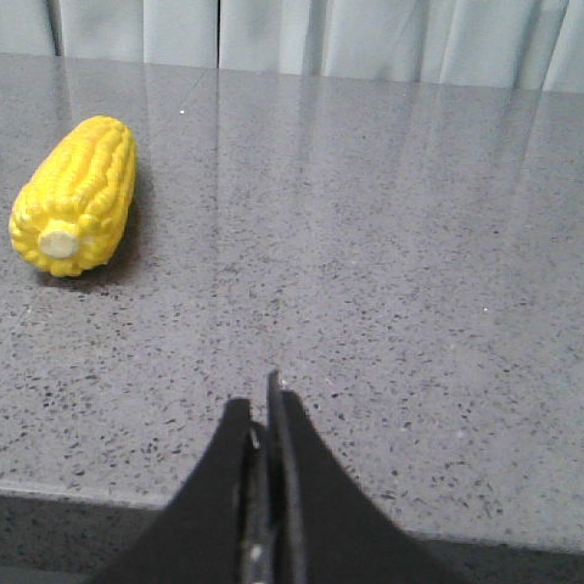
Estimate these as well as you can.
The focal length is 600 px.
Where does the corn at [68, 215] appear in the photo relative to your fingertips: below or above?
above
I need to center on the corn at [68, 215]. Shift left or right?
left
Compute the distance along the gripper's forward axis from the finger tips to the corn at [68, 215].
16.1 cm
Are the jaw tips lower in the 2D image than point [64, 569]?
no
